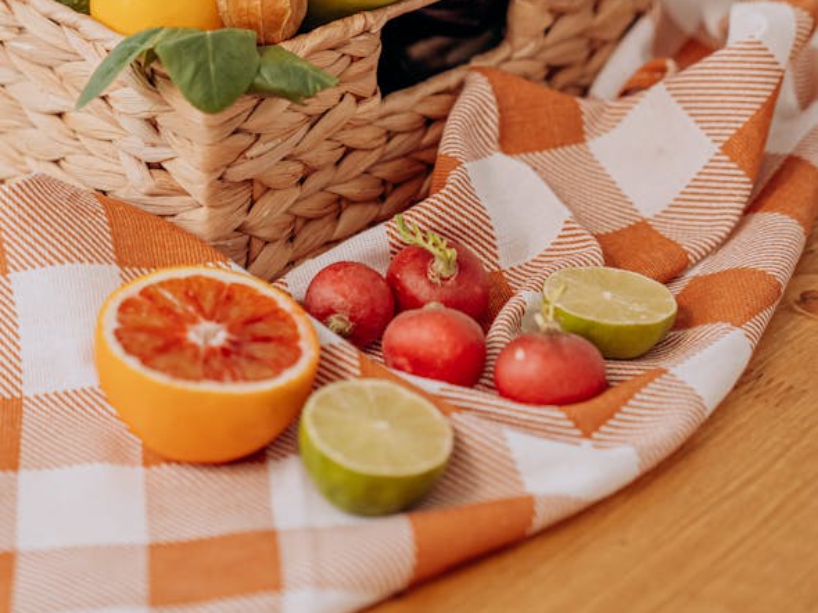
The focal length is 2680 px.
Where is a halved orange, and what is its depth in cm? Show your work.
Location: (204, 361)
Endpoints: (96, 343), (312, 377)
Apparent span = sqrt((312 - 96)**2 + (377 - 343)**2) = 219 px
Physical span ~ 7.2 cm
Depth = focal length * physical span / apparent span = 2680 * 7.2 / 219 = 88.1 cm
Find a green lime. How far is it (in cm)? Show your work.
Location: (372, 444)
Endpoints: (300, 426), (447, 463)
Apparent span = sqrt((447 - 300)**2 + (463 - 426)**2) = 152 px
Physical span ~ 4.9 cm
Depth = focal length * physical span / apparent span = 2680 * 4.9 / 152 = 86.4 cm
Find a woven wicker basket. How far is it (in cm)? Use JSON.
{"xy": [161, 147], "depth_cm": 98.4}
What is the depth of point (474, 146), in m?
1.052
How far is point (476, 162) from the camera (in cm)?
104.2
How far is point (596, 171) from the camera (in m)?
1.071
